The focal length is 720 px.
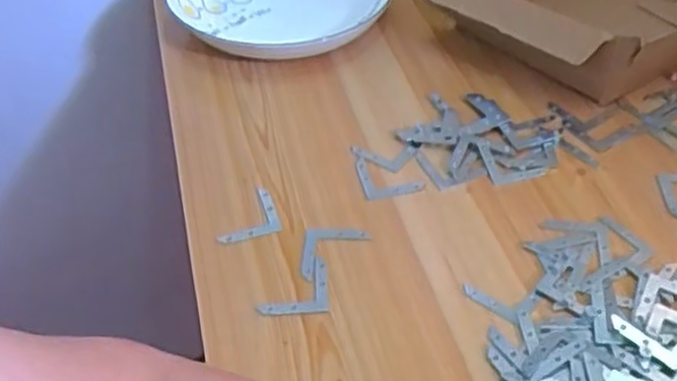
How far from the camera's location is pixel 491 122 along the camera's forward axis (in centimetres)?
54.7

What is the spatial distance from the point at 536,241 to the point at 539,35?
0.172 m

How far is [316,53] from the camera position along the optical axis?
61.0 cm

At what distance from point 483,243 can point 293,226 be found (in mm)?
125

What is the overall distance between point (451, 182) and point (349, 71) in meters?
0.152

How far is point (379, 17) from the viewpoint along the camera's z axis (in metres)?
0.650

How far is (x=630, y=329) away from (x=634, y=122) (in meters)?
0.210

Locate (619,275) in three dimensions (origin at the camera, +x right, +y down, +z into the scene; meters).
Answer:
(0.173, 0.053, 0.433)

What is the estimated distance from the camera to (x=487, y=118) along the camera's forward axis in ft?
1.802

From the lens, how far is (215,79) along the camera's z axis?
58.7 centimetres

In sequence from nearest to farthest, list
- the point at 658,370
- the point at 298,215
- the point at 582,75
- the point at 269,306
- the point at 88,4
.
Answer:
the point at 658,370, the point at 269,306, the point at 298,215, the point at 582,75, the point at 88,4

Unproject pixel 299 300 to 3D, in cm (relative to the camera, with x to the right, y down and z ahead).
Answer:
(-2.3, 6.5, 43.0)

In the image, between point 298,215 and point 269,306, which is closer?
point 269,306

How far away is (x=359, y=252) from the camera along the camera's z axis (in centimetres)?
46.0

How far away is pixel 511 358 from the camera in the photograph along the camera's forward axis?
393mm

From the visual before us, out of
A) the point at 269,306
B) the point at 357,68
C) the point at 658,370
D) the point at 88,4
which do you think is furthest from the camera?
the point at 88,4

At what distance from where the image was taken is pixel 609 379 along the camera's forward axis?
1.226 feet

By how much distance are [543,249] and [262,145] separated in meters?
0.216

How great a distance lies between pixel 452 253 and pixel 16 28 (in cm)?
63.6

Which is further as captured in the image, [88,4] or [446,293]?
[88,4]

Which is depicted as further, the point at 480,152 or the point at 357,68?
the point at 357,68

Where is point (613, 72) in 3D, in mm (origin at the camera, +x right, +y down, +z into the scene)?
(213, -91, 545)

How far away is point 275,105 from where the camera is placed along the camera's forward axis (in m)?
0.565
